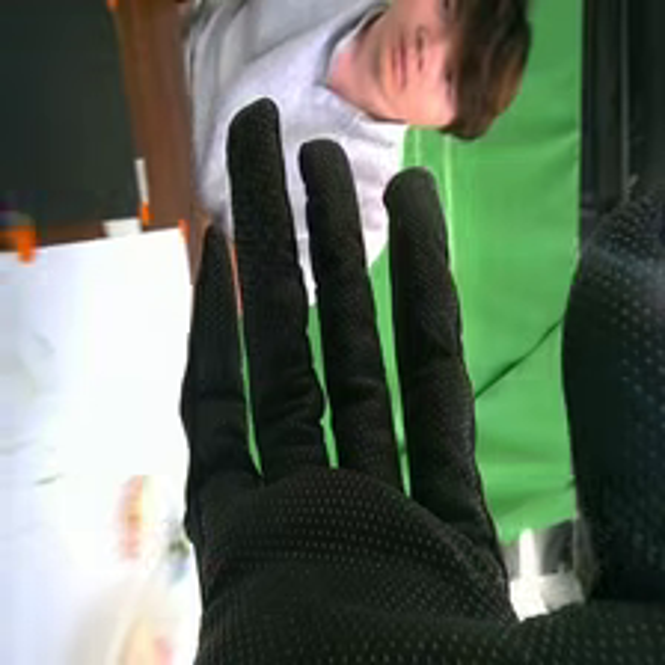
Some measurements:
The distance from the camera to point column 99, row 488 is 25 cm.
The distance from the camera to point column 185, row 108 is 42 cm.
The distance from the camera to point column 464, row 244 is 129 cm.
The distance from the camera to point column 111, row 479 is 26 cm.
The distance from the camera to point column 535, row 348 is 133 cm.
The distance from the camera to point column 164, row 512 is 31 cm.
